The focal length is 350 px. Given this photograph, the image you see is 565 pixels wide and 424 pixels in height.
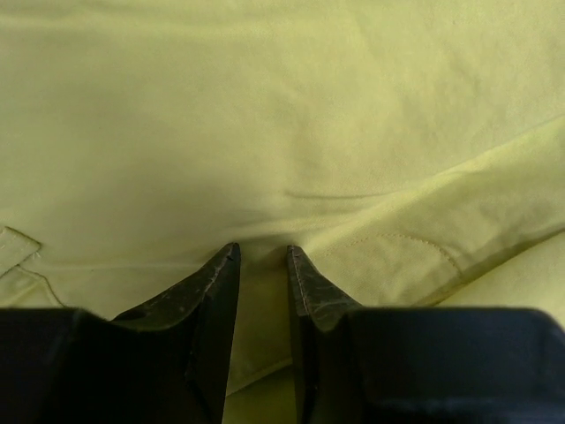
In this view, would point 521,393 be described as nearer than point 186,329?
Yes

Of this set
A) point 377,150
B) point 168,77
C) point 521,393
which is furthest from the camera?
point 377,150

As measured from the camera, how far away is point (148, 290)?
13.1 cm

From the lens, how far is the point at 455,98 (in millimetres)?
127

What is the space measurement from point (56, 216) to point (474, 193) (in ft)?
0.531

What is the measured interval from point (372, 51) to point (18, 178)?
0.118 m

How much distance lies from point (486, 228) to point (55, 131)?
17.0cm

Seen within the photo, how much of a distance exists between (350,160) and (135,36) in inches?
3.10

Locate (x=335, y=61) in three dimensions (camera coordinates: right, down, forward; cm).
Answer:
(1.9, -4.9, 11.0)

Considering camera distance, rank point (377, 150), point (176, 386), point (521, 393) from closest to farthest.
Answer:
1. point (521, 393)
2. point (176, 386)
3. point (377, 150)

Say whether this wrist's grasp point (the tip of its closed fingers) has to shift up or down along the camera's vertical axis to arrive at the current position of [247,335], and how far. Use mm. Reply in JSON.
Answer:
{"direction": "down", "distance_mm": 34}

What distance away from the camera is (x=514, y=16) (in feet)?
0.376

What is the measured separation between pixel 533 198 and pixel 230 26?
143 mm

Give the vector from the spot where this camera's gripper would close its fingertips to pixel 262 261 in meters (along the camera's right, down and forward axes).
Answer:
(0.000, 0.002, -0.009)

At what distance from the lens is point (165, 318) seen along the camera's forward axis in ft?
0.238

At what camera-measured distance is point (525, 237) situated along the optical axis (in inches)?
6.12

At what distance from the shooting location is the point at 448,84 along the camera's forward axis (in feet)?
0.401

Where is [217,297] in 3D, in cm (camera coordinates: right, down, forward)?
(-1.6, 2.3, 9.8)

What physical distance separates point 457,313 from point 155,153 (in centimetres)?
9.9

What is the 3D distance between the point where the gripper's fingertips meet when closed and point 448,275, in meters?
0.086

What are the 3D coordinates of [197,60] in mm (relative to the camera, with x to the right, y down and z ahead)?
(-23, -46, 103)

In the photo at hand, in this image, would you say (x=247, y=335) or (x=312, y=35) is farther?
(x=247, y=335)

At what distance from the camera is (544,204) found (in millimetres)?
150

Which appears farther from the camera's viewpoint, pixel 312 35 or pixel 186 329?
pixel 312 35

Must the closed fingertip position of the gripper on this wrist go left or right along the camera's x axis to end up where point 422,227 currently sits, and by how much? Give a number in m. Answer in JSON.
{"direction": "right", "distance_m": 0.069}

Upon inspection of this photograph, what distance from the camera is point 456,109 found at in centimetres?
13.0

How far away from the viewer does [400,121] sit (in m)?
0.126
